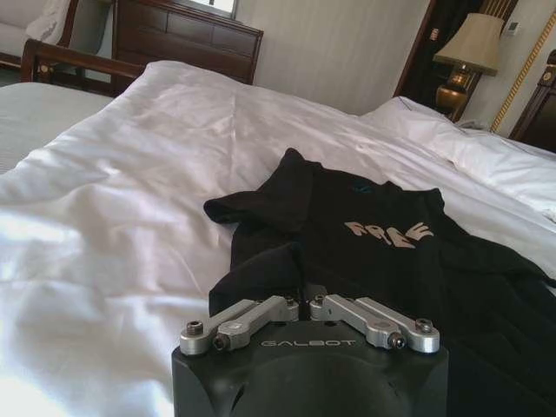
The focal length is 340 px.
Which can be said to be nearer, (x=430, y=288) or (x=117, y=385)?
(x=117, y=385)

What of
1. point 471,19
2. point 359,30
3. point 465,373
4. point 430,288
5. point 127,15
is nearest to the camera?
point 465,373

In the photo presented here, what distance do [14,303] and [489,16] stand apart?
2795 millimetres

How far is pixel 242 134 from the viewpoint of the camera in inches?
30.75

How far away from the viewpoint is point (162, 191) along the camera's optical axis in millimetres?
436

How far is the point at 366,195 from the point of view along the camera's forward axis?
64.8cm

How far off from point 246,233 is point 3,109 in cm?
105.5

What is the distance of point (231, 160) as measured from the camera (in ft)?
1.957

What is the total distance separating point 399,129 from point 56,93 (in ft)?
4.533

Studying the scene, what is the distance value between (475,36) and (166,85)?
2108mm

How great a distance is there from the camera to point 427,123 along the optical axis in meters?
1.319

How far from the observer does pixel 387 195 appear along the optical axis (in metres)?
0.674

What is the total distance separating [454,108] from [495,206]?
195.0 cm

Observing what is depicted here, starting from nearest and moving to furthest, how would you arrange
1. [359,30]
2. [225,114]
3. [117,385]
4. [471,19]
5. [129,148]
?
[117,385] → [129,148] → [225,114] → [471,19] → [359,30]

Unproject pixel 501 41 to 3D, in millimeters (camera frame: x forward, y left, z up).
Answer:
(2356, -1546, 1201)

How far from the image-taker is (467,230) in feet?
2.092

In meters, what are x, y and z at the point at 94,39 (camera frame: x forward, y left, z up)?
(2.733, 1.492, 1.407)

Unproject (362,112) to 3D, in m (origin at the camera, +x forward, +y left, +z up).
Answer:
(3.702, -0.904, 1.099)

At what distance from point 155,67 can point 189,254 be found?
1262 mm

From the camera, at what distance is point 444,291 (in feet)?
1.343

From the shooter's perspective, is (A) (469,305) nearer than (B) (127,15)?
Yes

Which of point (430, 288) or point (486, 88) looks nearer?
point (430, 288)

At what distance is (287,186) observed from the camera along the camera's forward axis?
1.698 ft
